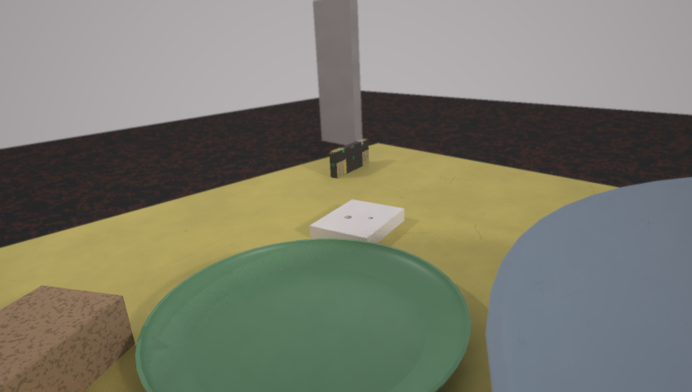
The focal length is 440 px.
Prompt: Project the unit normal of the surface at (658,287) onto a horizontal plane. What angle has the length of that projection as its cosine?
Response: 39 degrees

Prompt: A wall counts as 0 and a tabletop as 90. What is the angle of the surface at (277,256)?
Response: 59 degrees

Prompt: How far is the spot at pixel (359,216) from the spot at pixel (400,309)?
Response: 0.113 metres

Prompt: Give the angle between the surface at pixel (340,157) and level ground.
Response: 90 degrees

